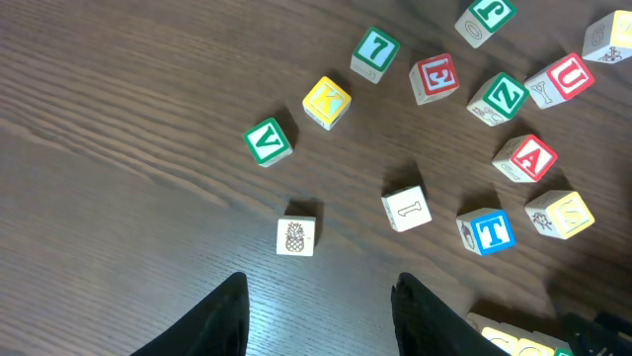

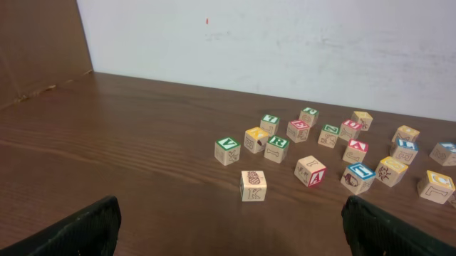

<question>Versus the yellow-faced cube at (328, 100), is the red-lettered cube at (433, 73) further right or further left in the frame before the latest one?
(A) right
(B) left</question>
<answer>(A) right</answer>
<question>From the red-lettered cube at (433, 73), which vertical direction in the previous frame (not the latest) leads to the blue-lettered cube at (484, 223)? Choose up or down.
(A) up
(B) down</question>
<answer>(B) down</answer>
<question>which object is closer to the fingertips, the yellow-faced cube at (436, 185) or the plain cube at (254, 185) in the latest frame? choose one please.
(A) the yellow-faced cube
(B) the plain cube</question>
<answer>(B) the plain cube</answer>
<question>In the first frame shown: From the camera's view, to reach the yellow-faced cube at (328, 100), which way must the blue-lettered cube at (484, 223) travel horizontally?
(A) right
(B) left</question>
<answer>(B) left</answer>
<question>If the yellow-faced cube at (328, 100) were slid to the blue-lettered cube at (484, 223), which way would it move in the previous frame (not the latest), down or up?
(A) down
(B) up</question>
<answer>(A) down</answer>
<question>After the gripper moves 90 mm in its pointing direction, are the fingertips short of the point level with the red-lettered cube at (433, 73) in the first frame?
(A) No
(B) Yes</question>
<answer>(B) Yes</answer>
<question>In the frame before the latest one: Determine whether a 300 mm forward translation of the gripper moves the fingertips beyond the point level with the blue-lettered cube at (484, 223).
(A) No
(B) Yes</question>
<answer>(B) Yes</answer>
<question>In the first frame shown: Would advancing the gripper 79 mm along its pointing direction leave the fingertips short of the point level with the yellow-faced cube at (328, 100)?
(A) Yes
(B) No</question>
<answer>(A) Yes</answer>
